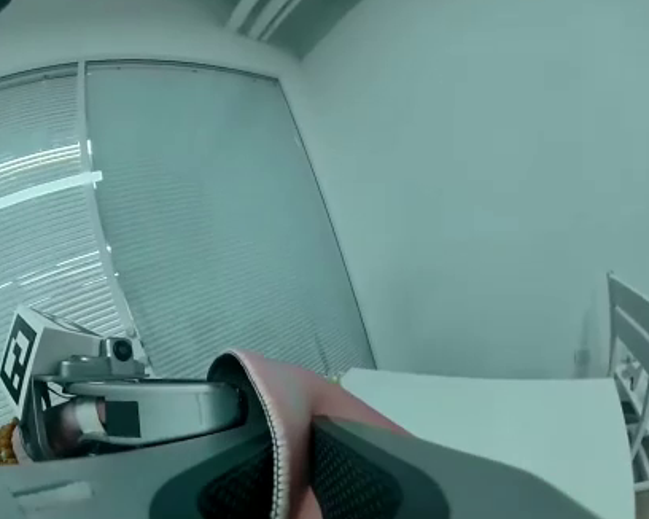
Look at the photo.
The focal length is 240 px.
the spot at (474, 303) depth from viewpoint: 43.2 in.
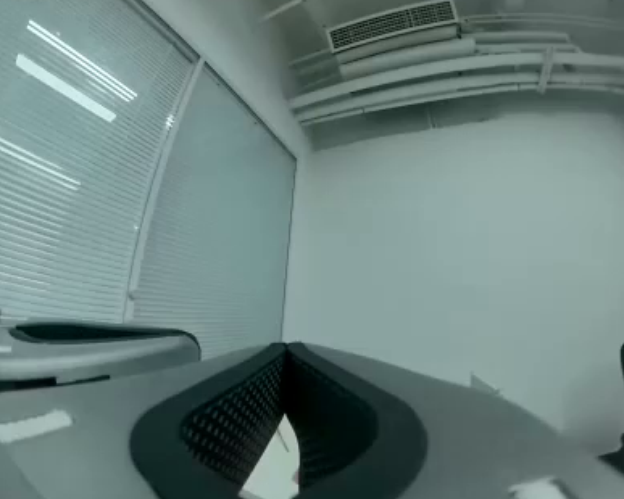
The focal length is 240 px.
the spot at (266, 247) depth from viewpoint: 58.6 in.
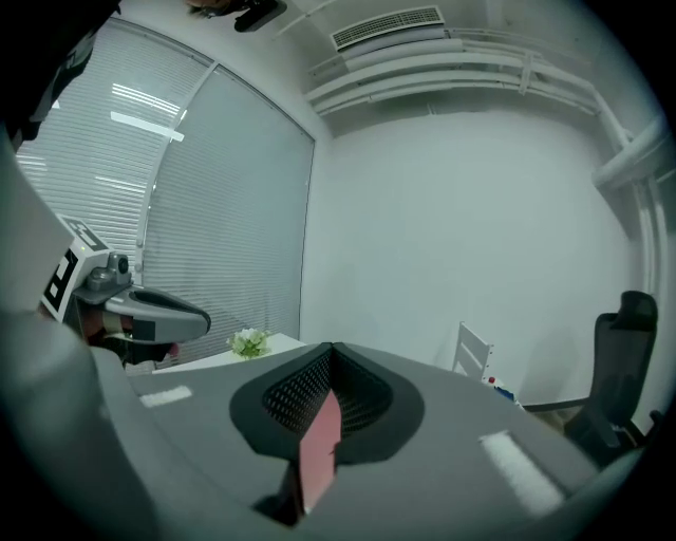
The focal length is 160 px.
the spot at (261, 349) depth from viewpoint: 21.4 in.
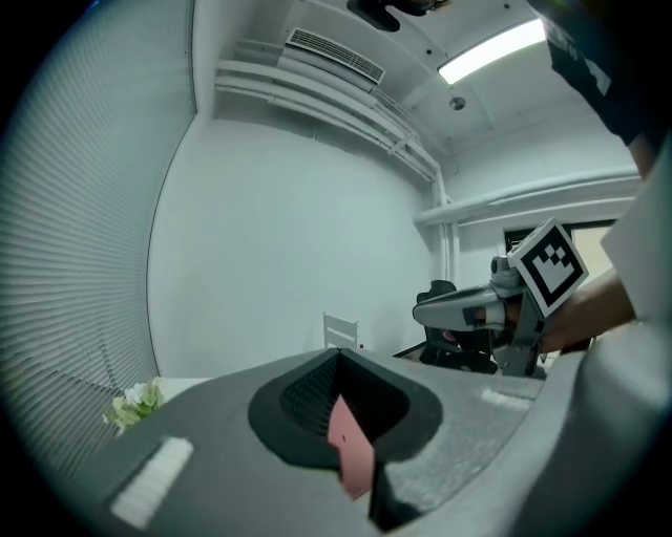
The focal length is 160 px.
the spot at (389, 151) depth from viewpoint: 60.0 in.
